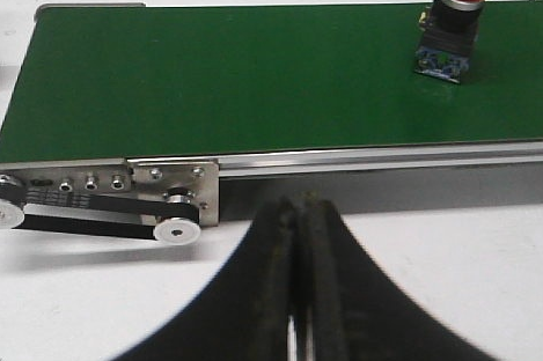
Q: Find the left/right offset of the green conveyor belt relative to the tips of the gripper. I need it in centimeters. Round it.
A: 10 cm to the left
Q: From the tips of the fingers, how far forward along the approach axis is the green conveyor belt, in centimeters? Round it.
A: approximately 27 cm
